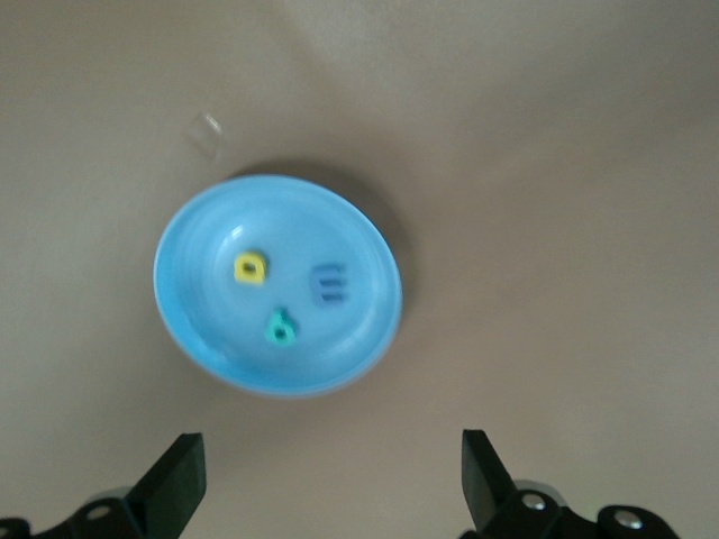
- Not the length, the width: how wide is the blue plate seen at (278, 286)?
Options: 20 cm | 11 cm
- 20 cm
- What's the camera depth reading for the blue plate seen at (278, 286)?
Options: 66 cm | 37 cm | 21 cm | 118 cm
- 37 cm
